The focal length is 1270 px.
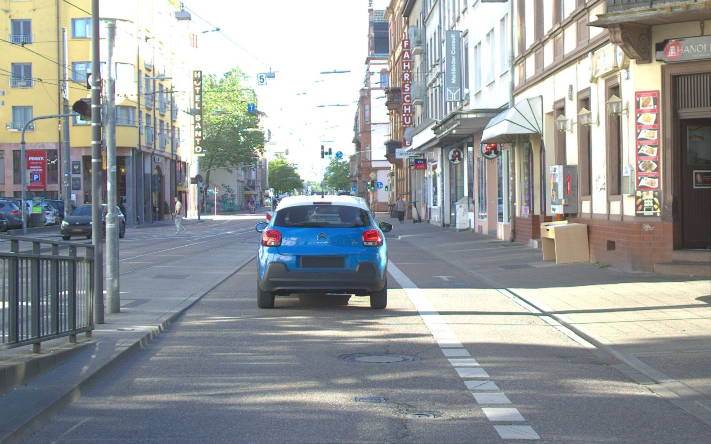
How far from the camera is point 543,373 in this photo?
11157 mm

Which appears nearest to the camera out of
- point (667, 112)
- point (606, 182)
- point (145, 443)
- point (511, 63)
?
point (145, 443)

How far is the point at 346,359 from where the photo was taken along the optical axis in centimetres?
1229

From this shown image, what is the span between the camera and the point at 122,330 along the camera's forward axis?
542 inches

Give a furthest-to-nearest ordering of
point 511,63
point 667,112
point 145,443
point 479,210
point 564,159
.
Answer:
point 479,210 → point 511,63 → point 564,159 → point 667,112 → point 145,443

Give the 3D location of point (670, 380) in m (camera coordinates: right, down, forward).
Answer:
(2.72, 1.40, 10.91)

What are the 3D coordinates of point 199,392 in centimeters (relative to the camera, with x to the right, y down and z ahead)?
(-121, 137, 1000)

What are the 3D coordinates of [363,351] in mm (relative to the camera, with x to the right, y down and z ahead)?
(106, 1338, 12778)

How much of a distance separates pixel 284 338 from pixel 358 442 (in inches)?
231

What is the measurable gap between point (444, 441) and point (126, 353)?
4.47 m

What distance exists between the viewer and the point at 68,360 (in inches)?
422

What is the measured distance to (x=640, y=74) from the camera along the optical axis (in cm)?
2172

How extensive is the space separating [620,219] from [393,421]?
50.2ft

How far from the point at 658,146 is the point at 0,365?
566 inches

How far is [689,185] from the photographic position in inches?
829

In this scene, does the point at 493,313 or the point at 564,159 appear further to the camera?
the point at 564,159

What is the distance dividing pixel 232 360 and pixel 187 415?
307 cm

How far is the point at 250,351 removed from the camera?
499 inches

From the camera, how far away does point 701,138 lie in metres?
21.7

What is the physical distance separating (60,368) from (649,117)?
13475mm

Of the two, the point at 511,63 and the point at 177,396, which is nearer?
the point at 177,396

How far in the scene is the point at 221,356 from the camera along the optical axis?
12473mm

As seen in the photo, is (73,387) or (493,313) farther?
(493,313)
